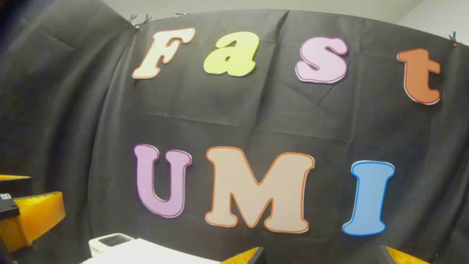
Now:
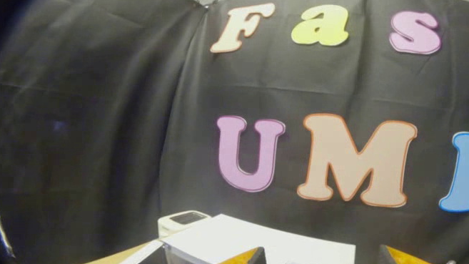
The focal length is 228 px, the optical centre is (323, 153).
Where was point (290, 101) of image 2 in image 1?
[197, 132]
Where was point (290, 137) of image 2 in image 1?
[196, 168]
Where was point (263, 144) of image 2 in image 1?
[174, 173]
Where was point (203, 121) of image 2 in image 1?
[123, 147]
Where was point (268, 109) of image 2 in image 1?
[177, 140]
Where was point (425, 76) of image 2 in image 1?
[325, 106]
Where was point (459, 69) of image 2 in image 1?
[363, 97]
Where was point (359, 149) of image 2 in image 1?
[258, 180]
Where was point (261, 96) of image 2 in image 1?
[172, 127]
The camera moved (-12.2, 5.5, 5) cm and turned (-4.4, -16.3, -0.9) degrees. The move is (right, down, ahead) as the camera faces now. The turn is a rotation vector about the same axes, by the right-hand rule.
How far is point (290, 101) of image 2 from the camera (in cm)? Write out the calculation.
In image 1: (197, 132)
Lens distortion: too large to triangulate
Depth: about 78.2 cm
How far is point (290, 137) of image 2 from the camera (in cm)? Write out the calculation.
In image 1: (196, 168)
Lens distortion: too large to triangulate
Depth: about 78.4 cm
